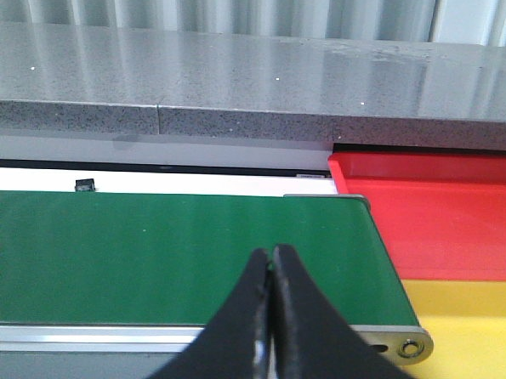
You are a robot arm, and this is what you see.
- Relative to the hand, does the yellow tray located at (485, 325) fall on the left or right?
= right
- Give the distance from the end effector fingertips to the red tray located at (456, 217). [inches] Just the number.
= 16.9
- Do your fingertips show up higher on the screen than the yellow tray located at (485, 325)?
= yes
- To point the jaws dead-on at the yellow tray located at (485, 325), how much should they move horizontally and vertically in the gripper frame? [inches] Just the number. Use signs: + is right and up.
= 6.6, -6.7
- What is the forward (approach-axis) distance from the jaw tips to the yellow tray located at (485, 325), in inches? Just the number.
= 6.9
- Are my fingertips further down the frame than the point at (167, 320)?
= no
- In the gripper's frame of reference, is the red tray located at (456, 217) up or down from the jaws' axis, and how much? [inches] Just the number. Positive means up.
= -6.2
